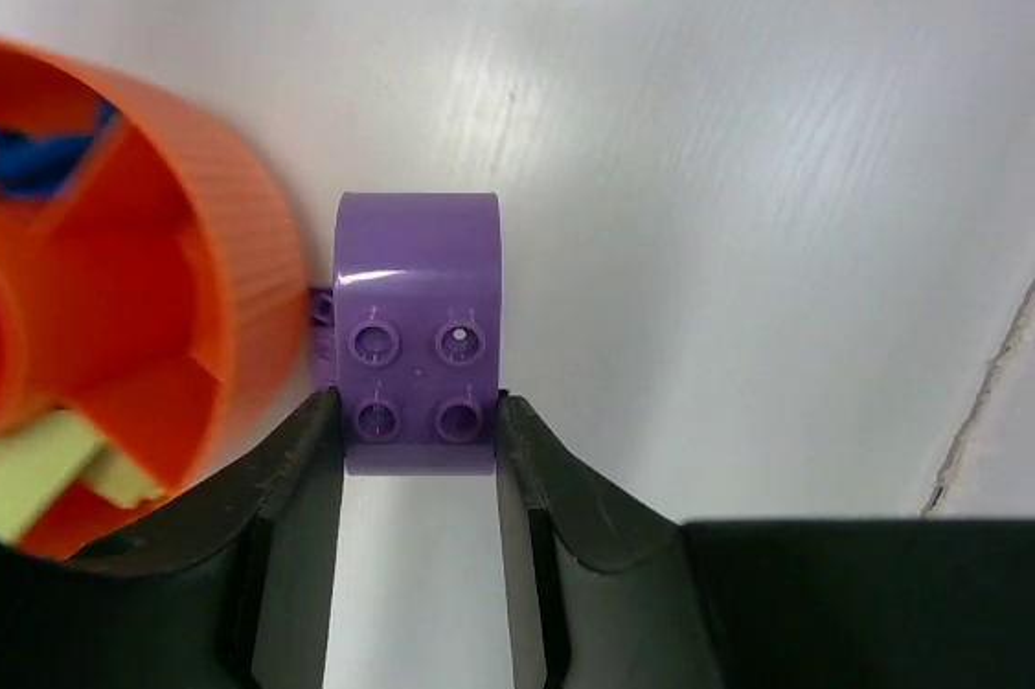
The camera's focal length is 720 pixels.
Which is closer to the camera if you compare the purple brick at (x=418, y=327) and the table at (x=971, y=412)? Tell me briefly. The purple brick, I think.
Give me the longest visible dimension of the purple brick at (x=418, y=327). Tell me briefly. around 5.5 centimeters
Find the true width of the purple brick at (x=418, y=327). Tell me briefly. About 3.1 centimeters.
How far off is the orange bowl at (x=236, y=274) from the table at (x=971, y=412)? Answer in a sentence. The distance is about 26.2 centimeters.
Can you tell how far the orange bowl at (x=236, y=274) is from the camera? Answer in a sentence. It's about 20.0 centimeters away.
